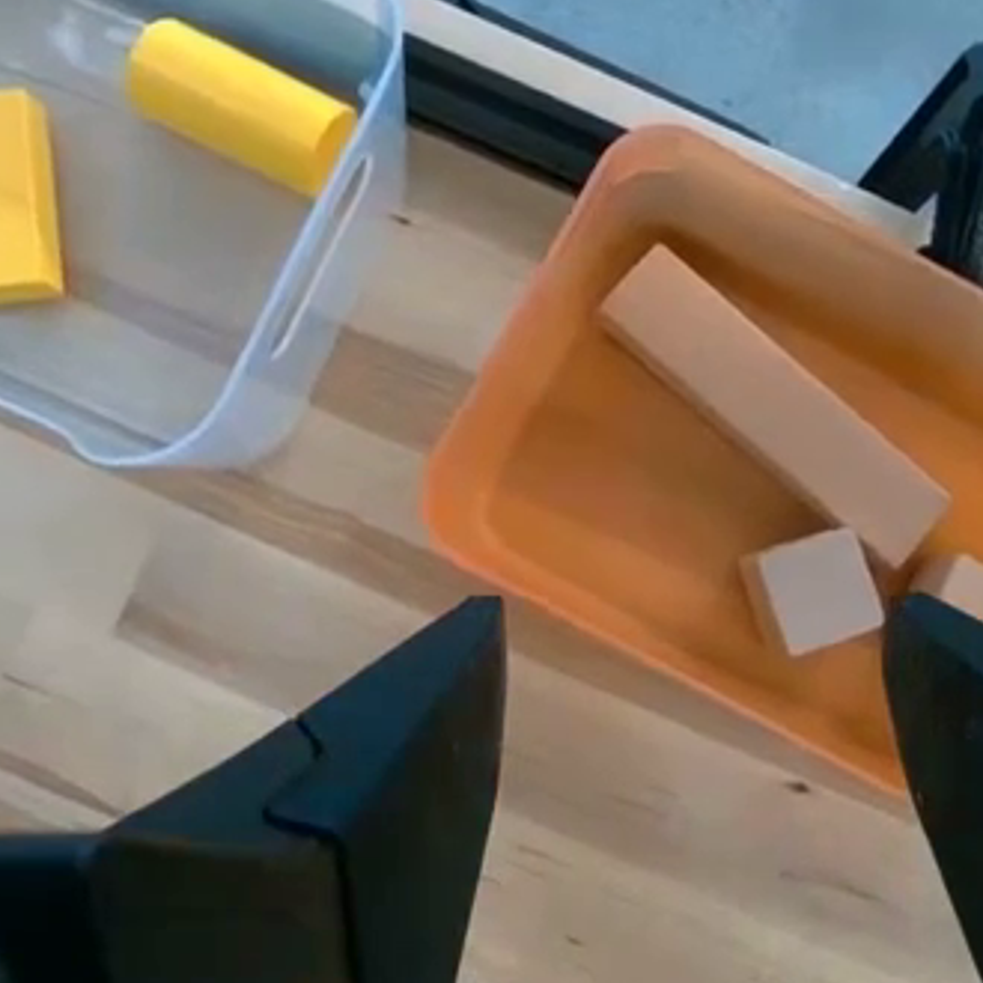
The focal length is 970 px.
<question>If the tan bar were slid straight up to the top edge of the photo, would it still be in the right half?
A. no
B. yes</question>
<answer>B.</answer>
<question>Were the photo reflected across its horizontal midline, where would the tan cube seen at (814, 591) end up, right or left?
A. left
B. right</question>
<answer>B.</answer>
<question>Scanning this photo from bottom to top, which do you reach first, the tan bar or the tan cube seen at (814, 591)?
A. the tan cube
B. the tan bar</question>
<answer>A.</answer>
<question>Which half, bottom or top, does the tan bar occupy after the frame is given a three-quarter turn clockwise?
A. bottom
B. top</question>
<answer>B.</answer>
